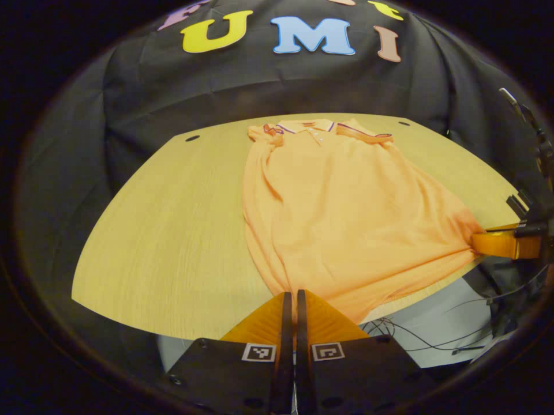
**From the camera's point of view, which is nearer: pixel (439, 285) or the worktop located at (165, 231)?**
pixel (439, 285)

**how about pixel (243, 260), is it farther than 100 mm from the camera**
yes

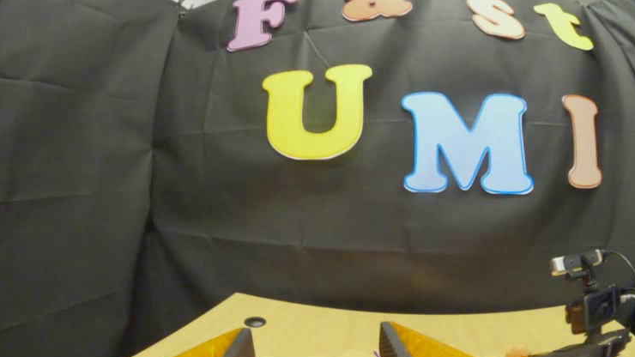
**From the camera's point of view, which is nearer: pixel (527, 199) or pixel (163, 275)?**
pixel (527, 199)

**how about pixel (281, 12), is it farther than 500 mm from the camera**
yes

